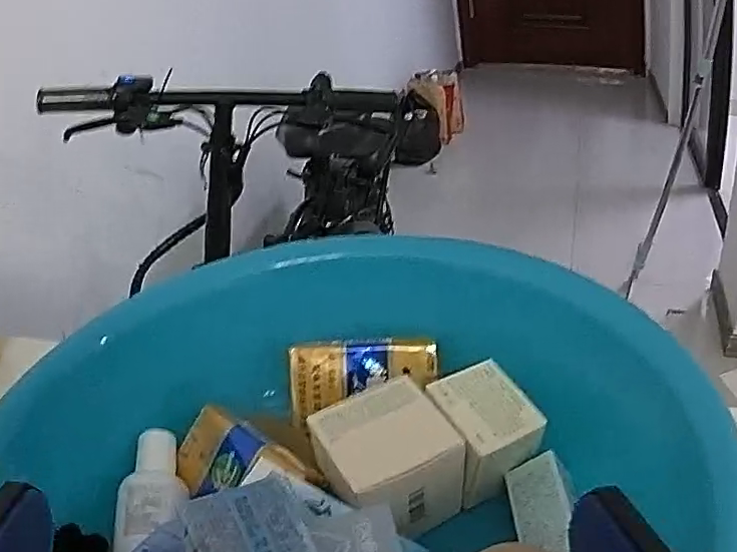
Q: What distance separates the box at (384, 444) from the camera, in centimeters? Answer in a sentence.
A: The box at (384, 444) has a depth from the camera of 28.2 cm.
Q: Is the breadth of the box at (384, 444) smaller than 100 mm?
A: yes
